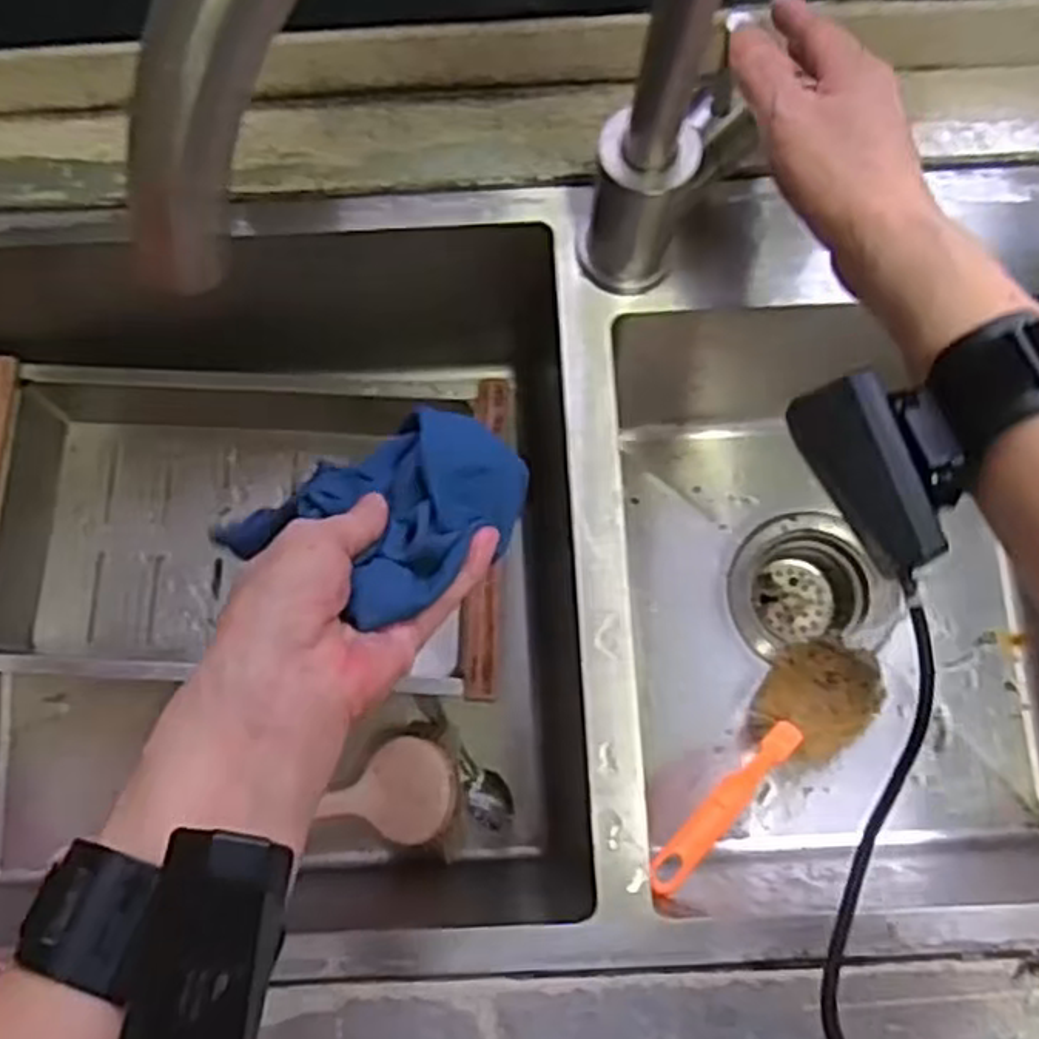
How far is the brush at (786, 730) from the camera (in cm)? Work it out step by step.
Opposite edges: (836, 641), (661, 903)
Physical size across the view ≈ 18.8 cm
Size in the image = √((836 − 661)² + (903 − 641)²) = 315 px
Focal length ≈ 1020 px
Depth = focal length × physical size / size in the image = 1020 × 18.8 / 315 = 60.9 cm
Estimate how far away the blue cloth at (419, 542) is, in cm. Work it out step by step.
Opposite edges: (237, 558), (475, 417)
Physical size across the view ≈ 11.4 cm
Size in the image = √((475 − 237)² + (558 − 417)²) = 277 px
Depth = focal length × physical size / size in the image = 1020 × 11.4 / 277 = 42.0 cm
